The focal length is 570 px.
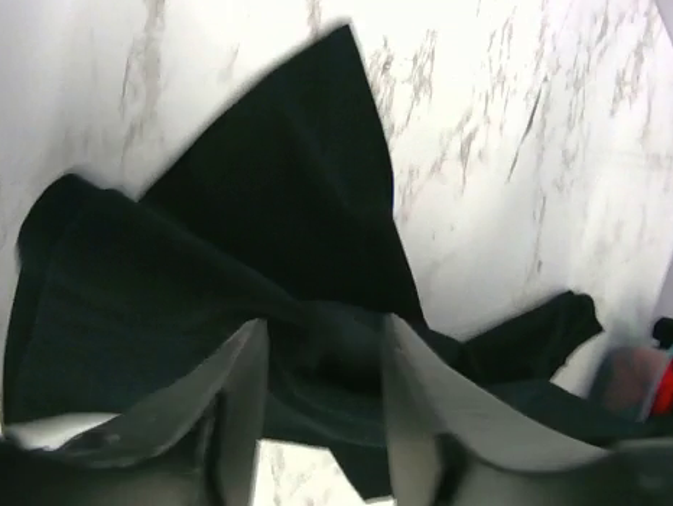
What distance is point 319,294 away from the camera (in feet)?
1.15

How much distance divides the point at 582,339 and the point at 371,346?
0.39 metres

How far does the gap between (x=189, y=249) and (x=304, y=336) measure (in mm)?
86

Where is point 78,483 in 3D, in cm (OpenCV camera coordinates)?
(-2.0, 1.8, 4.4)

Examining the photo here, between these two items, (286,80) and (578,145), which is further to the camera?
(578,145)

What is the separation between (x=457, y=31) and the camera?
15.68 inches

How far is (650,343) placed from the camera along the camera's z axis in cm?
78.1

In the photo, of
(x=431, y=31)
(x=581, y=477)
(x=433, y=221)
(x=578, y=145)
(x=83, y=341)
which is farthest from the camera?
(x=578, y=145)

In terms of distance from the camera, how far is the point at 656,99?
0.68 meters

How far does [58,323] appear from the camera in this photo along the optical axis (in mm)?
246

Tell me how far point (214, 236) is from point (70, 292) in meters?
0.08

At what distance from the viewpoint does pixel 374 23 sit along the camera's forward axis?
34.5cm

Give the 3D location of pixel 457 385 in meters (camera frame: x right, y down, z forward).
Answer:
(0.021, 0.023, 0.097)

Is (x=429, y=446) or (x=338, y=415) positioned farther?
(x=338, y=415)

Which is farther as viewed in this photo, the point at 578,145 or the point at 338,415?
the point at 578,145

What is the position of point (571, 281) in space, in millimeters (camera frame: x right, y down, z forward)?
(259, 31, 626)

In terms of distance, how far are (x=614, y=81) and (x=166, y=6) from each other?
1.625 feet

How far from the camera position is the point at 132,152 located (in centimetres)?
26.1

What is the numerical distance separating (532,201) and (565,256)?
108 mm

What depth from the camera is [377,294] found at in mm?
385

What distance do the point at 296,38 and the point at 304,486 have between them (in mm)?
297

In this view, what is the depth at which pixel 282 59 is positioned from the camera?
1.002 feet

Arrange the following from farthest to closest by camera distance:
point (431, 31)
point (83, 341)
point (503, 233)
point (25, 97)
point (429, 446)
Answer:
1. point (503, 233)
2. point (431, 31)
3. point (83, 341)
4. point (25, 97)
5. point (429, 446)
